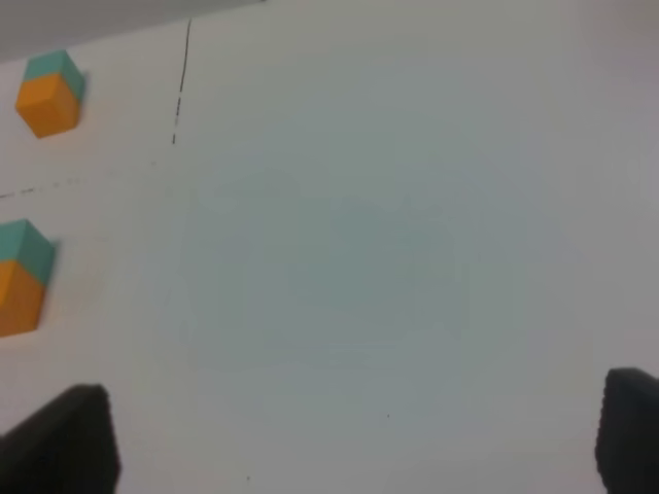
How far back from the lens is point 376,260, in centimetres?
=> approximately 43.7 cm
I'm trying to figure out if point 411,430 or point 166,50 is closer to the camera. Which?
=> point 411,430
What's the range from the camera to point 224,85, in centimetres?
=> approximately 60.0 cm
How far is it from point 376,260 over to point 166,50, in centimetres?
=> approximately 37.3 cm
What is the depth value of point 170,380, in centimetres?
=> approximately 42.0 cm
Not the pixel distance, the real one: how far is point 203,89 from point 170,380, in centimetres?
=> approximately 30.7 cm
In this picture, how far from the camera is point 203,89, in centimetres?
=> approximately 60.5 cm
